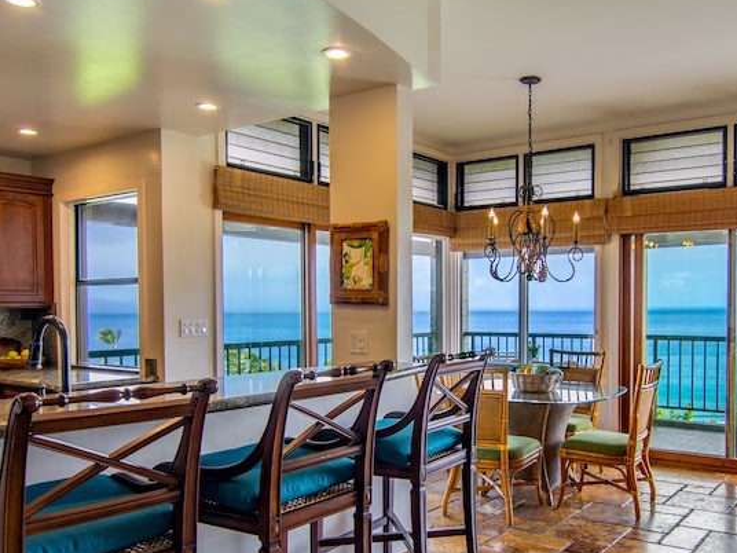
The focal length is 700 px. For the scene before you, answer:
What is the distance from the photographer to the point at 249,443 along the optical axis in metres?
2.61

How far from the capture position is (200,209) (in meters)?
4.53

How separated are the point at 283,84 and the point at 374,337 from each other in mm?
1283

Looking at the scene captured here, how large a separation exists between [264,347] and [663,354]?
3323 millimetres

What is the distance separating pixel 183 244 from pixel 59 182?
137 cm

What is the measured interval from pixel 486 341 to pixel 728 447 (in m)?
2.34

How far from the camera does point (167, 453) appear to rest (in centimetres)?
243

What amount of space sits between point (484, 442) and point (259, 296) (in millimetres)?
1897

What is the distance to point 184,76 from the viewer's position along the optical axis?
3421mm

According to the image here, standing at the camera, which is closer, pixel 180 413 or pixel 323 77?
pixel 180 413

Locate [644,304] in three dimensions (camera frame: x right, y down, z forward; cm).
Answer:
(225, 23, 553)

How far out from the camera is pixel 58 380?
14.0 ft

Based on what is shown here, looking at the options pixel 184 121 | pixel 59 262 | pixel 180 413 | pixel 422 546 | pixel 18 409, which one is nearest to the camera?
pixel 18 409

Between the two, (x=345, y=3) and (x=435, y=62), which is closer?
(x=345, y=3)

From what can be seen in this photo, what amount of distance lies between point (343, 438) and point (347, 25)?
1560 mm

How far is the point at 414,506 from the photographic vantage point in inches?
96.0

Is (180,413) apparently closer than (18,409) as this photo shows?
No

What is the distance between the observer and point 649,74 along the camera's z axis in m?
4.61

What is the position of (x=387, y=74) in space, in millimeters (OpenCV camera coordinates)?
(99, -903, 3299)

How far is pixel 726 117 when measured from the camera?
17.2 ft

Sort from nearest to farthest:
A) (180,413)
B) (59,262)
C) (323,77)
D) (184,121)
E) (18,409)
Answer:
(18,409)
(180,413)
(323,77)
(184,121)
(59,262)

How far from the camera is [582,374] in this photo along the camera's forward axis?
508 centimetres

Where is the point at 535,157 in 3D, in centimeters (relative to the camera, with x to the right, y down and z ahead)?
(149, -104, 622)
